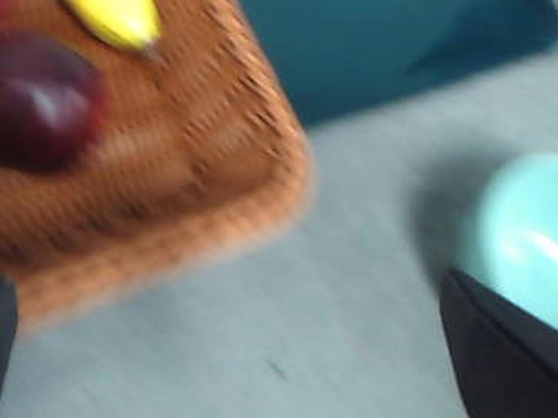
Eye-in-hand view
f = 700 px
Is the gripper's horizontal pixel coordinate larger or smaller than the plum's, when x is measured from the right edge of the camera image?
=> smaller
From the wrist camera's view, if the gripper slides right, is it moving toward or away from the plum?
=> away from
